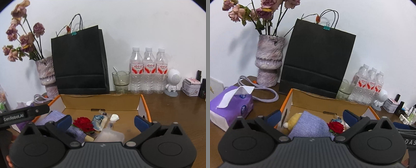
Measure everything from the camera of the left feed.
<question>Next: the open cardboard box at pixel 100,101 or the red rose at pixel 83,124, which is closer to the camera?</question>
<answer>red rose</answer>
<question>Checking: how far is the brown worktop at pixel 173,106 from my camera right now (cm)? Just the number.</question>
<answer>33.0</answer>
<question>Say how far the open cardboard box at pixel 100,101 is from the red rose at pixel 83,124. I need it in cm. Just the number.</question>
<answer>13.0</answer>
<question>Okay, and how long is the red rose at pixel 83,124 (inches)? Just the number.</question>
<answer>2.3</answer>
